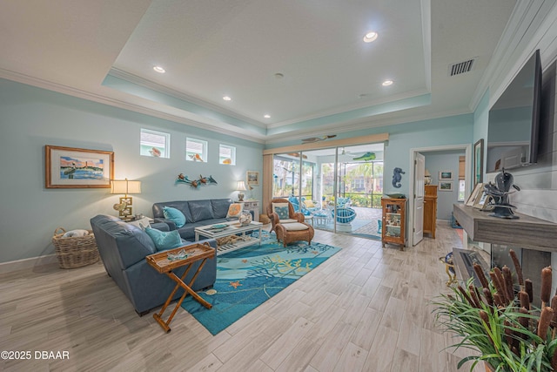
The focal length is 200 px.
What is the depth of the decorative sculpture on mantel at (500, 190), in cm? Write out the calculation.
Opposite edges: (503, 168), (503, 218)
Actual span ≈ 39.0 cm
Apparent span = 218 − 168 = 50 px
Depth = focal length × actual span / apparent span = 200 × 39.0 / 50 = 156.0 cm
